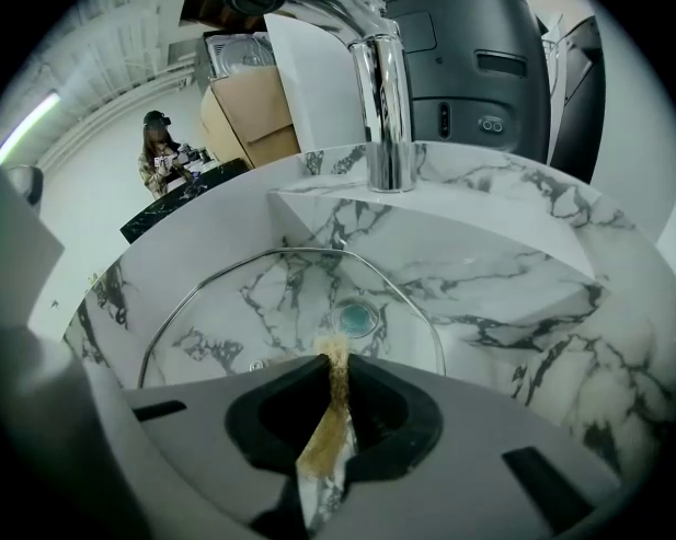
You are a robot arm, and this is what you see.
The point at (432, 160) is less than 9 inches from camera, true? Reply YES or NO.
YES.
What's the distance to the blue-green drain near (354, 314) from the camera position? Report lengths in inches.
8.0
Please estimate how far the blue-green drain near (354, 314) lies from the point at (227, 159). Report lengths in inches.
34.2
